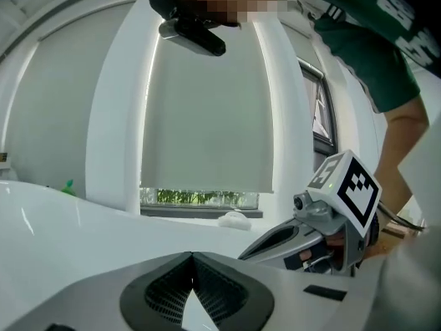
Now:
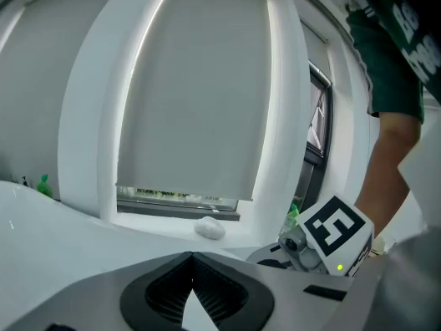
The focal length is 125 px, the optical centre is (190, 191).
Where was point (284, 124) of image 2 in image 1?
[287, 115]
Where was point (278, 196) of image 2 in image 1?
[297, 182]
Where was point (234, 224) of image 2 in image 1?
[258, 220]
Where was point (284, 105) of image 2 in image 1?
[284, 99]
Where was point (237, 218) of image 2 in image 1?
[260, 215]
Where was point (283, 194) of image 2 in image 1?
[301, 178]
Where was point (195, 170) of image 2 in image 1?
[213, 168]
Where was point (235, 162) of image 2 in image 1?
[250, 157]
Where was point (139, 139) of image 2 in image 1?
[160, 144]
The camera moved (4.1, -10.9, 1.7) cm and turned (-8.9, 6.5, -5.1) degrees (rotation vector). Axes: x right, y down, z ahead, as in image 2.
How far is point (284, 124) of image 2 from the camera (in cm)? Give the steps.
Match in image 1: (287, 115)
Lens distortion: too large to triangulate
Depth by eye ≈ 47.9 cm
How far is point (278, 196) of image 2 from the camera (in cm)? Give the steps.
Match in image 1: (297, 182)
Lens distortion: too large to triangulate
Depth by eye ≈ 53.2 cm
